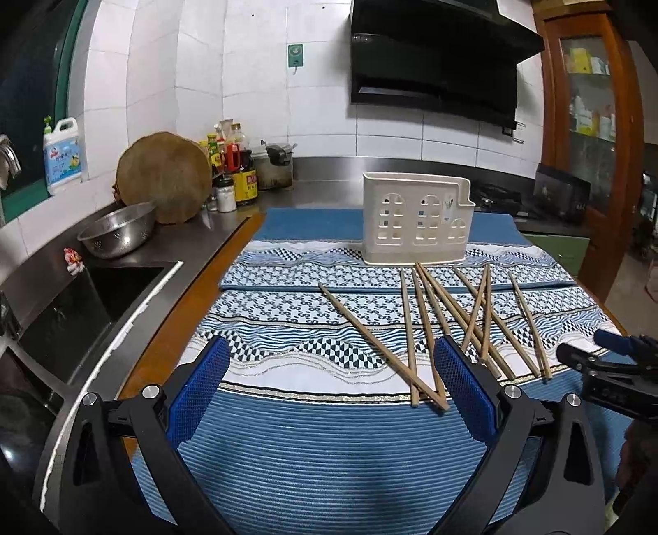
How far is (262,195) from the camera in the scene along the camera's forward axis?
3.106 ft

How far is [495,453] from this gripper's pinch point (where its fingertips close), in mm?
100

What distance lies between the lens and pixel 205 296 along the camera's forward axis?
13.90 inches

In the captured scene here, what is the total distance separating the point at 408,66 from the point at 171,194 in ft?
3.591

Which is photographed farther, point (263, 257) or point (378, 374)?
point (263, 257)

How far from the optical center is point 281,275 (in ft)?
1.277

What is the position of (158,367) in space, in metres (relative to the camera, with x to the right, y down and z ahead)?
(-0.205, 0.120, 0.232)

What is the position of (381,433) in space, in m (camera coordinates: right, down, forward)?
(0.042, 0.141, 0.178)

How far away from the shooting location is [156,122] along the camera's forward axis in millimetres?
638

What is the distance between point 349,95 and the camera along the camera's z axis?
988 millimetres

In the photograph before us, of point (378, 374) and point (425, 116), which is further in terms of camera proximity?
point (425, 116)

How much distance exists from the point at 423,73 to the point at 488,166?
0.625 metres

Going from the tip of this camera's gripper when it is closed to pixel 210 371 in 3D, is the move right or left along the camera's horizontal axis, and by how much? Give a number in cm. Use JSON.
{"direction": "left", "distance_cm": 4.9}

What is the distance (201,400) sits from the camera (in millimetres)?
76

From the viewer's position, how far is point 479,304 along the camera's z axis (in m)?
0.298

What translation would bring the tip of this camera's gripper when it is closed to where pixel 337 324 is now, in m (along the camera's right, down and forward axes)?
(0.006, 0.036, 0.171)

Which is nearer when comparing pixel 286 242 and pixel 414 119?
pixel 286 242

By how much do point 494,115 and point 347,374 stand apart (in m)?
1.383

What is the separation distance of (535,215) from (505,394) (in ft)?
3.805

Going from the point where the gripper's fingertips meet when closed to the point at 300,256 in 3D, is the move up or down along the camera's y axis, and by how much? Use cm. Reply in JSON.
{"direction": "up", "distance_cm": 5.1}

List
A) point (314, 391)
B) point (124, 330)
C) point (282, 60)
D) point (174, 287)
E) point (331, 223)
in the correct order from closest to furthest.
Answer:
1. point (314, 391)
2. point (124, 330)
3. point (174, 287)
4. point (331, 223)
5. point (282, 60)

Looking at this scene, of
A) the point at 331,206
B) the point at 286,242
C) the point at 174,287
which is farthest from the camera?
the point at 331,206

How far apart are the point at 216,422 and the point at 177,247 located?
0.491m

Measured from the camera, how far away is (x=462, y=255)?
0.422 m

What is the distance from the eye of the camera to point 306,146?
1.115 m

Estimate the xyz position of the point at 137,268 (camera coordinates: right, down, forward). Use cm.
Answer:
(-43.9, 0.5, 45.1)

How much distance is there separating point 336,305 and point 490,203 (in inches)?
33.62
